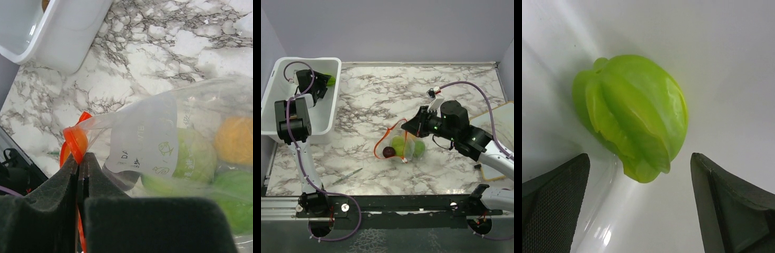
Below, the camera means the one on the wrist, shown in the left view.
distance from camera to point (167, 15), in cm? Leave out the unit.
42
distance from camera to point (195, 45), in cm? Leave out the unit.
38
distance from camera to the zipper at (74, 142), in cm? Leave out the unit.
12
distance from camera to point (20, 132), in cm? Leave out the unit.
58
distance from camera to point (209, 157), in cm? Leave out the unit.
29
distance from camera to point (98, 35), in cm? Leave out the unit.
49
